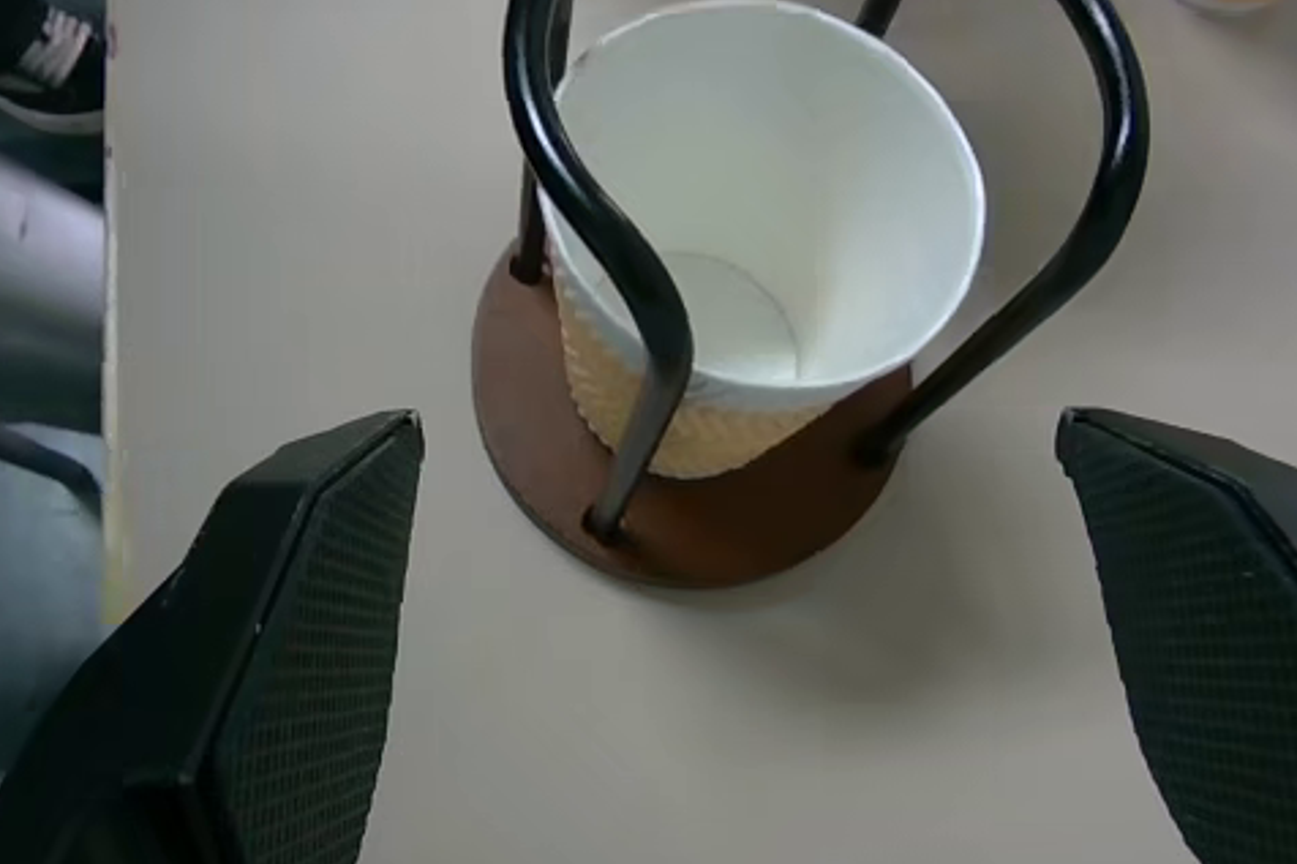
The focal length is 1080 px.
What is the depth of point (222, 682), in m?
0.061
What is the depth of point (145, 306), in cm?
26.0
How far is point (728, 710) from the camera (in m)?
0.242
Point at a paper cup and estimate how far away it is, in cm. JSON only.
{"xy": [799, 181], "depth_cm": 22.7}
